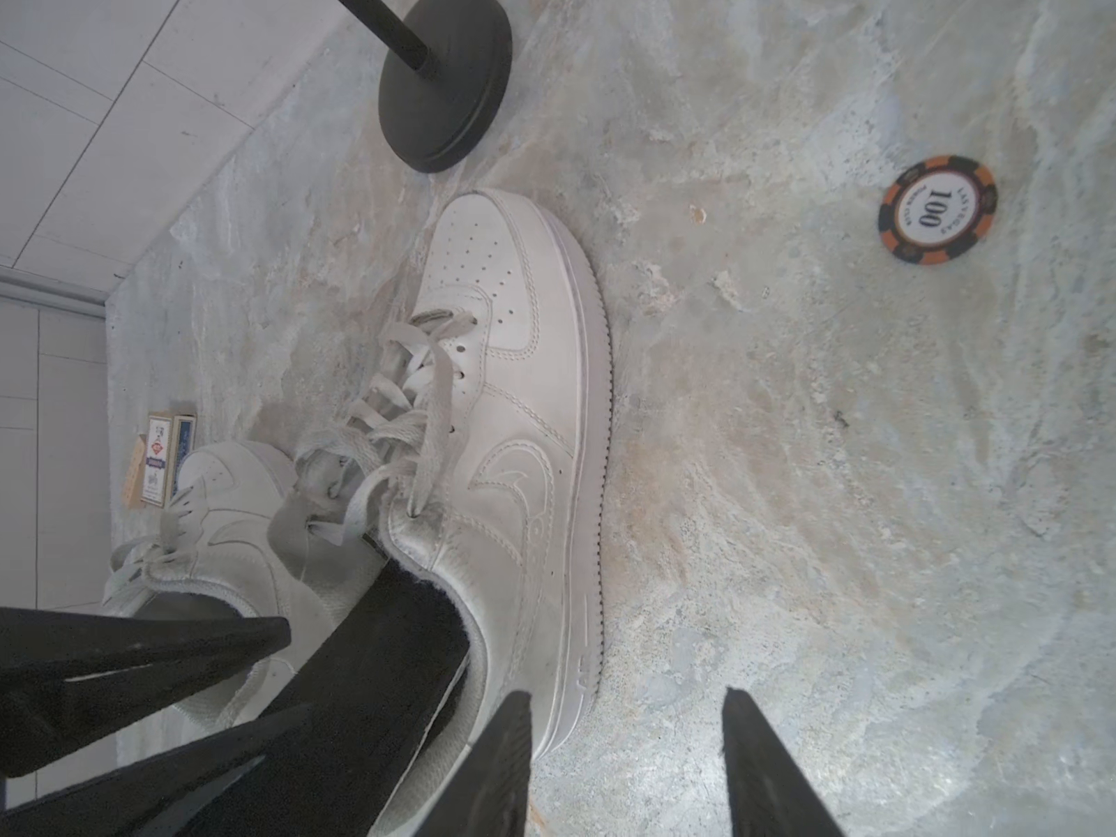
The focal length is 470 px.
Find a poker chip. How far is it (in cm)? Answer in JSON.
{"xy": [937, 210], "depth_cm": 19.4}
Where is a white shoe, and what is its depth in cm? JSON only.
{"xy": [207, 570], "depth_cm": 28.6}
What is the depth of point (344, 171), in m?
0.392
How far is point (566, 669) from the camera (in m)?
0.230
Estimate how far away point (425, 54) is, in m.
0.317
